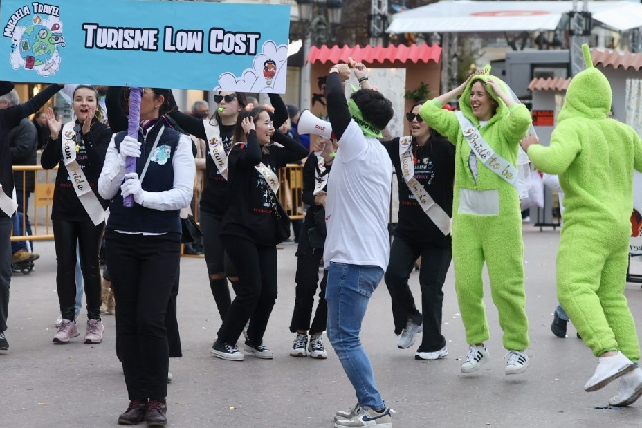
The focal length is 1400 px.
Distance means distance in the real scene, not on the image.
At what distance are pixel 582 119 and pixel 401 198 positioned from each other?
6.26 feet

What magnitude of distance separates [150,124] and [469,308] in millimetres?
2610

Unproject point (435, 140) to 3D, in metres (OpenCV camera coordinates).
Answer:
(0.78, -0.51, 9.57)

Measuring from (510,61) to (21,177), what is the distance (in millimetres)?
14837

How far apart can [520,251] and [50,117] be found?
363 centimetres

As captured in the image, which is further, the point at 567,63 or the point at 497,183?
the point at 567,63

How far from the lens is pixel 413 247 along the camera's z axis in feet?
31.5

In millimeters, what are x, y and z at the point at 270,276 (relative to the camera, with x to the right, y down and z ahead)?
(-340, 416, 9376)

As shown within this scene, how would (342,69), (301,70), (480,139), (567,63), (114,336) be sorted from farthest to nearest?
(301,70), (567,63), (114,336), (480,139), (342,69)

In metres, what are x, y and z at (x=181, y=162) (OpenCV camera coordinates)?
(-0.71, -0.27, 7.21)

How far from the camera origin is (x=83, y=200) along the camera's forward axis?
965cm

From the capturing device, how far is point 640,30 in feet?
152

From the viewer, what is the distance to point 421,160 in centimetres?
952

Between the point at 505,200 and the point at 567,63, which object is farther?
the point at 567,63

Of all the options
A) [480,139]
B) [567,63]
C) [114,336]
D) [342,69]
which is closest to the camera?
[342,69]

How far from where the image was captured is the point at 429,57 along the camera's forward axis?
68.1ft

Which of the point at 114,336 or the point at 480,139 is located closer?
the point at 480,139

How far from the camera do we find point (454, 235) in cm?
887

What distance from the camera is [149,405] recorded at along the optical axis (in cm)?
710

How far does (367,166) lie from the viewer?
717 cm

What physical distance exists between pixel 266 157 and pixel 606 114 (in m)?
2.55

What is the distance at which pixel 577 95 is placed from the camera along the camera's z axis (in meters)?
8.11

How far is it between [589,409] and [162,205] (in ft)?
8.88
